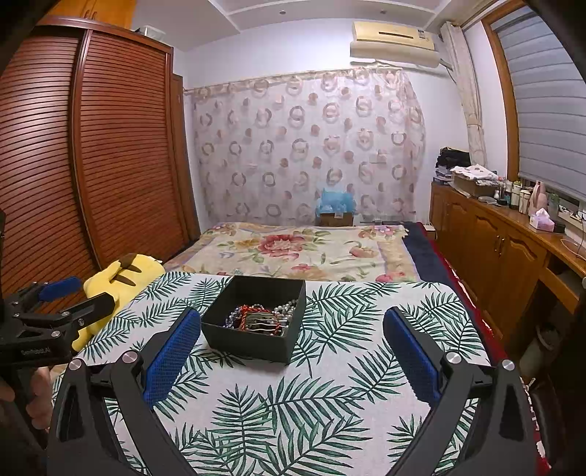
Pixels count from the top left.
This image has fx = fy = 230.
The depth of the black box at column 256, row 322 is 0.32 metres.
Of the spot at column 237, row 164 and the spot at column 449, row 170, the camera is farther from the spot at column 237, row 164.
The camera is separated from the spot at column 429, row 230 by 1.93 metres.
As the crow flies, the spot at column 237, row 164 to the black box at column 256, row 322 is 2.09 metres.
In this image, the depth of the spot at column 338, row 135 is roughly 1.89 metres.
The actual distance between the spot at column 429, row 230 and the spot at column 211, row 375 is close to 2.25 metres.
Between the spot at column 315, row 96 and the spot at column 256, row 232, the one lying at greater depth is the spot at column 315, row 96.
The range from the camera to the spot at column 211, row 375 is 0.26 metres.
